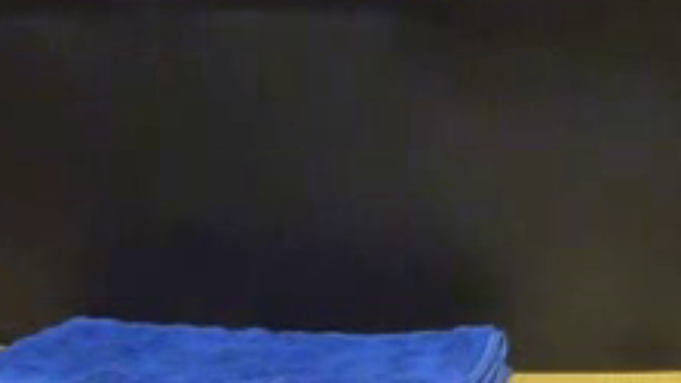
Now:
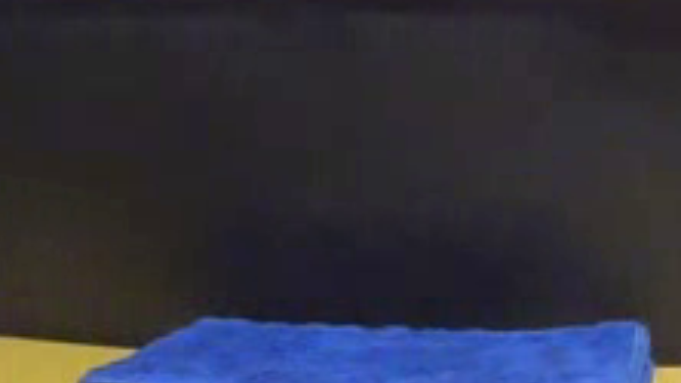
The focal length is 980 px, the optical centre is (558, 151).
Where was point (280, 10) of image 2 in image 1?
[132, 10]
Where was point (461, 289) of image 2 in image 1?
[343, 291]
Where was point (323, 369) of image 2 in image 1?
[167, 370]
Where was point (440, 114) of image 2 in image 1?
[287, 114]
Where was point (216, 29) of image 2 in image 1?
[70, 29]
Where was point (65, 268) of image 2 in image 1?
out of view
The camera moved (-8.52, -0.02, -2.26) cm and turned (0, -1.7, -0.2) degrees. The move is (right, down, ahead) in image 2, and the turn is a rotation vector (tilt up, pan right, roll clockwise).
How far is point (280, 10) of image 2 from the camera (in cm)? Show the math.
Match in image 1: (132, 10)
Lens distortion: too large to triangulate
Estimated depth: about 67.0 cm
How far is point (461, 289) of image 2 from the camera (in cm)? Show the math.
Match in image 1: (343, 291)
Lens distortion: too large to triangulate
Estimated depth: about 72.9 cm
